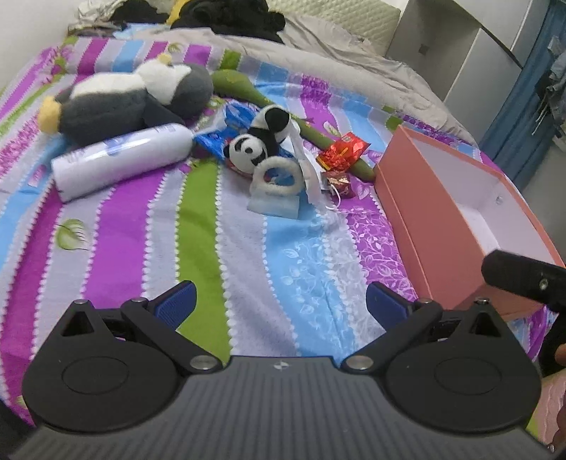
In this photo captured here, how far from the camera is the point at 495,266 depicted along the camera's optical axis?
0.332 feet

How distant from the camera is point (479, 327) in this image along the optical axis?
0.071 meters

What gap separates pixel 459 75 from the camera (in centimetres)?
142.4

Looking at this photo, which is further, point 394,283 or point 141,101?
point 141,101

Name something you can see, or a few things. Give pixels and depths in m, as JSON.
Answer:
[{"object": "striped bedspread", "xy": [248, 248], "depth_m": 0.290}, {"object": "grey penguin plush", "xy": [134, 96], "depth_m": 0.325}, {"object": "small panda", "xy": [260, 142], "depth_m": 0.336}, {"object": "pink box", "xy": [456, 226], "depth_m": 0.246}, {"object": "white bottle", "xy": [120, 161], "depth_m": 0.287}]

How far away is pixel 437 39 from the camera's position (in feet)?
5.062

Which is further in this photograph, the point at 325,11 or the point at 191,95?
the point at 325,11

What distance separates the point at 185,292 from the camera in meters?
0.121

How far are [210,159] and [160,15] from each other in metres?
1.595

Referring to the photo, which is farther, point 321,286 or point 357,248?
point 357,248

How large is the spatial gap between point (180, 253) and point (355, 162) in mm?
329

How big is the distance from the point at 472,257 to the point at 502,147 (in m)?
2.484

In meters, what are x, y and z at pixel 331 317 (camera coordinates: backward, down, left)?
(-0.258, 0.098, -0.051)

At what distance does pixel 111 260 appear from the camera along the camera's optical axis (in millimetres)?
228

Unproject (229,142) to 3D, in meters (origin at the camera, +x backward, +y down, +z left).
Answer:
(-0.361, -0.114, 0.075)

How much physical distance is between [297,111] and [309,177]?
0.294 metres

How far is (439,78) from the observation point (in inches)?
64.23

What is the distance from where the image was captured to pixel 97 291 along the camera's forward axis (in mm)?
201
